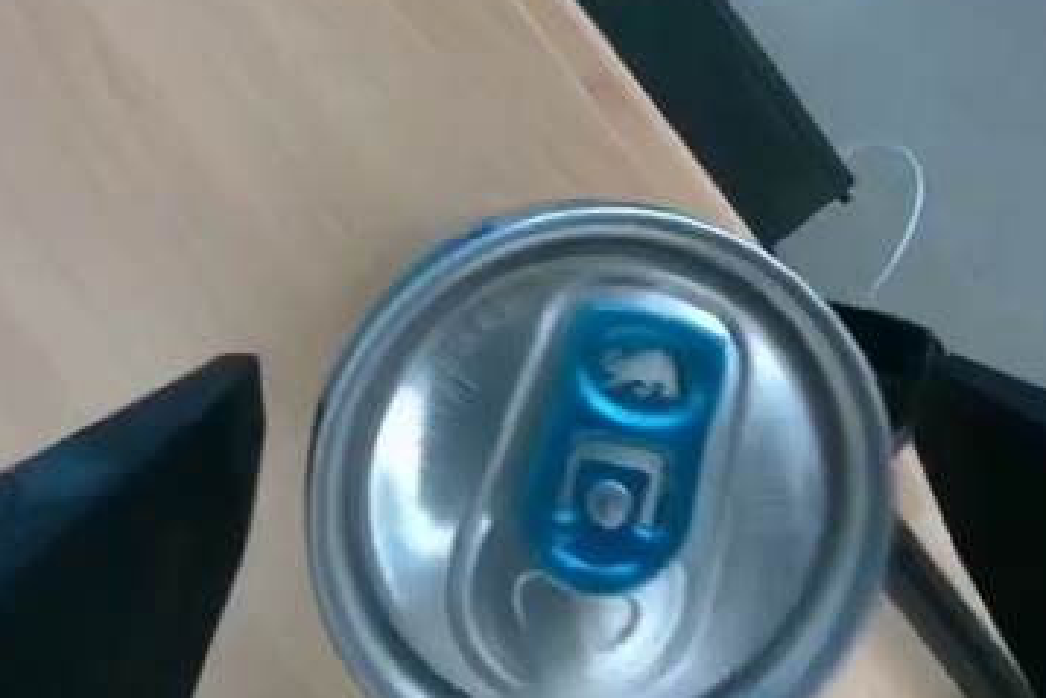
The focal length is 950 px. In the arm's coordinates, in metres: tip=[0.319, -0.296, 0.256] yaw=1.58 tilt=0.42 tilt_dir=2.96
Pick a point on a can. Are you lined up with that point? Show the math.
Can: pixel (603, 451)
Going straight down, the gripper lands at: (572, 380)
Offset right in the picture ≈ 0.004 m
Offset up in the picture ≈ -0.011 m
Picture right, in the arm's axes = (cos(yaw), sin(yaw)) = (cos(1.58), sin(1.58)) = (-0.009, 1.000)
Picture up, in the arm's axes = (-sin(yaw), cos(yaw)) = (-1.000, -0.009)
Move = offset right · picture right + offset up · picture up = 0.004 · (-0.009, 1.000) + (-0.011) · (-1.000, -0.009) = (0.011, 0.004) m
Target = tip + move = (0.319, -0.296) + (0.011, 0.004) = (0.330, -0.292) m
Distance to move = √(0.011² + 0.004²) = 0.012 m
Lined up (within 0.02 m)? 0.012 < 0.02, so yes
